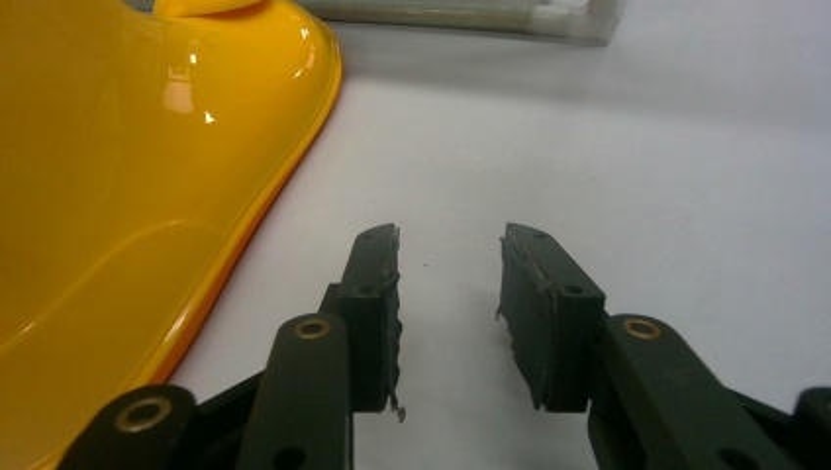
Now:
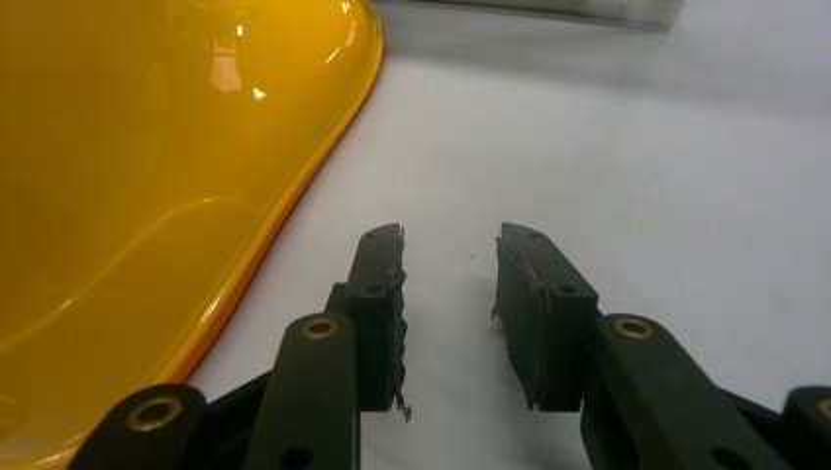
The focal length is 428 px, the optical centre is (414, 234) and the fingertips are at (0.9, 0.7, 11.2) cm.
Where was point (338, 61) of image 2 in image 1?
[297, 84]
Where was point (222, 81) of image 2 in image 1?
[176, 105]
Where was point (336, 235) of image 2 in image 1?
[301, 251]
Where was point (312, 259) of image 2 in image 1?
[278, 275]
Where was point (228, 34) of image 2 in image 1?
[182, 62]
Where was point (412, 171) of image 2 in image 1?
[372, 186]
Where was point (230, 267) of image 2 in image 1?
[196, 286]
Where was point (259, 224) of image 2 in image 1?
[224, 243]
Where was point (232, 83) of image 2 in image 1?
[186, 107]
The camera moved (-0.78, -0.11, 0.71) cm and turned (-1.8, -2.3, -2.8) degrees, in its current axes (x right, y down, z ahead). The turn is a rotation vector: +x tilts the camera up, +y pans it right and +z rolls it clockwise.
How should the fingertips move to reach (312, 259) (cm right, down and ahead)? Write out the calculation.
Same point in image 1: (278, 275)
Lens distortion: small
Without the rotation = (278, 275) rotated by (1.8, 2.3, 2.8) degrees = (295, 255)
Shift in x = 295 − 312 = -17 px
Pixels from centre = 295 − 414 = -119 px
Depth = (focal length × move right − pixels from centre × move ahead) / shift = (428 × (-0.78) − (-119) × 0.71) / (-17) = (-333.84 − (-84.49)) / (-17) = -249.35 / (-17) = 14.7 cm
Right of the camera = (x − centre x) × depth / focal length = (312 − 414) × 14.7 / 428 = -3.5 cm
Down from the camera = (y − centre y) × depth / focal length = (259 − 234) × 14.7 / 428 = 0.9 cm
From the fingertips = (right, down, depth) − fingertips = (-3.5, 0.9, 14.7) − (0.9, 0.7, 11.2) = (-4.4, 0.2, 3.5) cm
Between the fingers? no
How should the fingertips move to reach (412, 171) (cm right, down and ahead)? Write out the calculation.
Same point in image 1: (372, 186)
Lens distortion: small
Without the rotation = (372, 186) rotated by (1.8, 2.3, 2.8) degrees = (392, 171)
Shift in x = 392 − 412 = -20 px
Pixels from centre = 392 − 414 = -22 px
Depth = (focal length × move right − pixels from centre × move ahead) / shift = (428 × (-0.78) − (-22) × 0.71) / (-20) = (-333.84 − (-15.62)) / (-20) = -318.22 / (-20) = 15.9 cm
Right of the camera = (x − centre x) × depth / focal length = (412 − 414) × 15.9 / 428 = -0.1 cm
Down from the camera = (y − centre y) × depth / focal length = (171 − 234) × 15.9 / 428 = -2.3 cm
From the fingertips = (right, down, depth) − fingertips = (-0.1, -2.3, 15.9) − (0.9, 0.7, 11.2) = (-1.0, -3.0, 4.7) cm
Between the fingers? no
